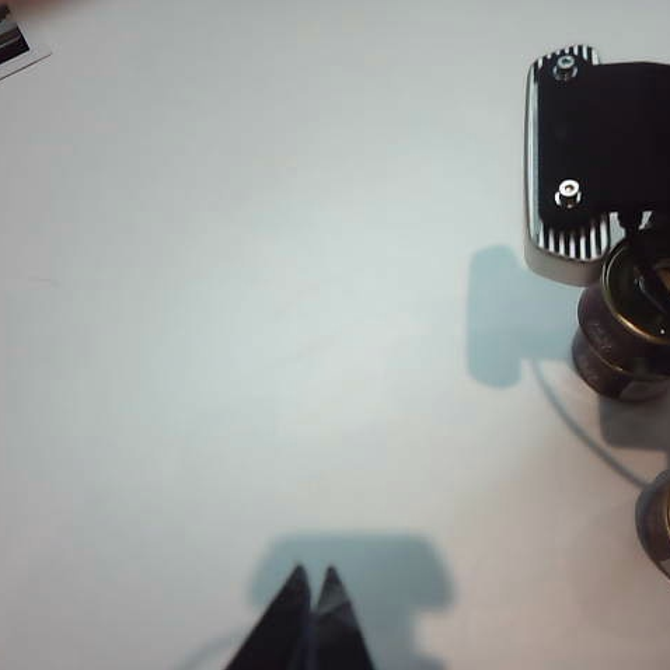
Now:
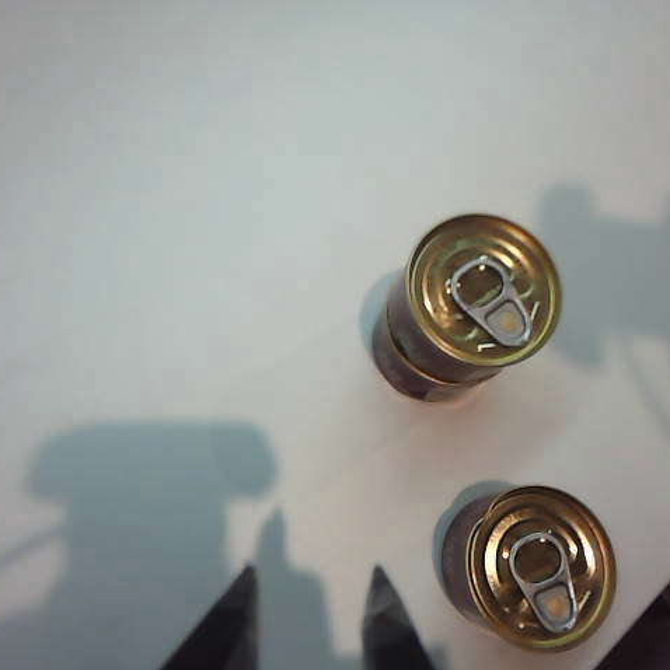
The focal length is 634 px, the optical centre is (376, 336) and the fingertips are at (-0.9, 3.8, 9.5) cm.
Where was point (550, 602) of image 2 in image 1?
out of view
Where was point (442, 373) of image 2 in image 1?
[632, 361]
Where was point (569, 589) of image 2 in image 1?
out of view
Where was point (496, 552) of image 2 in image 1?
out of view
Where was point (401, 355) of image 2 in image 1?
[594, 349]
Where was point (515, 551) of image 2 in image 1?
out of view
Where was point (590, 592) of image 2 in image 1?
out of view
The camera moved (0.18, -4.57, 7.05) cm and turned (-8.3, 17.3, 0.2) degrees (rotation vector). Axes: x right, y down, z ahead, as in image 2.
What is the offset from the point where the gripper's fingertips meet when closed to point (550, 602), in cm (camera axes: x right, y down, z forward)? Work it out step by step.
Match in image 1: out of view, so can't triangulate
Depth ~ 21.9 cm
Right of the camera = (x - centre x) * depth / focal length = (550 - 376) * 21.9 / 634 = 6.0 cm
Down from the camera = (y - centre y) * depth / focal length = (602 - 336) * 21.9 / 634 = 9.2 cm
Offset = (right, down, depth) - fingertips = (6.0, 9.2, 21.9) - (-0.9, 3.8, 9.5) = (6.9, 5.4, 12.4) cm
Between the fingers? no
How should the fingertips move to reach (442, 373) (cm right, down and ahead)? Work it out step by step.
Match in image 1: (632, 361)
Lens distortion: small
Without the rotation = (632, 361) rotated by (8.3, -17.3, -0.2) degrees = (428, 269)
Shift in y = 269 - 373 = -104 px
Pixels from centre = 269 - 336 = -67 px
Depth = (focal length * move down - pixels from centre * move ahead) / shift = (634 * (-4.57) - (-67) * 7.05) / (-104) = (-2897.38 - (-472.35)) / (-104) = -2425.03 / (-104) = 23.3 cm
Right of the camera = (x - centre x) * depth / focal length = (442 - 376) * 23.3 / 634 = 2.4 cm
Down from the camera = (y - centre y) * depth / focal length = (373 - 336) * 23.3 / 634 = 1.4 cm
Offset = (right, down, depth) - fingertips = (2.4, 1.4, 23.3) - (-0.9, 3.8, 9.5) = (3.3, -2.4, 13.8) cm
Between the fingers? no
